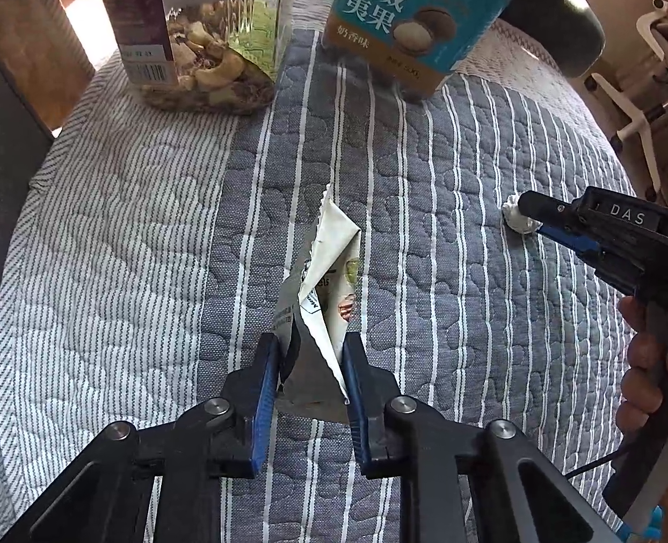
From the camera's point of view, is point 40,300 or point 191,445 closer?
point 191,445

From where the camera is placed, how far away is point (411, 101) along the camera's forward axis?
20.2cm

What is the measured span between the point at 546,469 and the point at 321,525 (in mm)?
134

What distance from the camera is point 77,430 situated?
0.112 meters

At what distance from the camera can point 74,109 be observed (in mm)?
130

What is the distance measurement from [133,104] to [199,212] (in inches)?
3.55

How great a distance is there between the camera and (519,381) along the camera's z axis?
187mm

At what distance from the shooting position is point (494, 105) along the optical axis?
0.225m

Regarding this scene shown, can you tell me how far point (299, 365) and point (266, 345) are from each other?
0.014 m

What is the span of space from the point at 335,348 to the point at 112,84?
0.666 ft

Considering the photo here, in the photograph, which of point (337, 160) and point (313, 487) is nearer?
point (313, 487)

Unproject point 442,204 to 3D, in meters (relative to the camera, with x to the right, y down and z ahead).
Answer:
(0.067, -0.041, 0.193)

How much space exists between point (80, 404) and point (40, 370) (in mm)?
26

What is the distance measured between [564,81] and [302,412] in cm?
47.0

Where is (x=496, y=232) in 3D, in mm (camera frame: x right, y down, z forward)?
(111, -26, 204)

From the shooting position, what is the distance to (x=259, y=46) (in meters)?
0.141

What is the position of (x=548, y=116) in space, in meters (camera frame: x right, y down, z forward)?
(0.213, -0.146, 0.246)

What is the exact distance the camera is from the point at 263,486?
5.37 inches

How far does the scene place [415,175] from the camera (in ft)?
0.629

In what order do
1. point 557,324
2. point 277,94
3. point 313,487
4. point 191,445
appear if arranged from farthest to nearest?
point 557,324 > point 277,94 > point 313,487 > point 191,445

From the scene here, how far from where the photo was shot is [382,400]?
0.084 metres

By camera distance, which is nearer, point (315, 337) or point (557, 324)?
point (315, 337)

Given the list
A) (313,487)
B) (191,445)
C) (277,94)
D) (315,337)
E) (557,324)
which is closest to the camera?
(191,445)
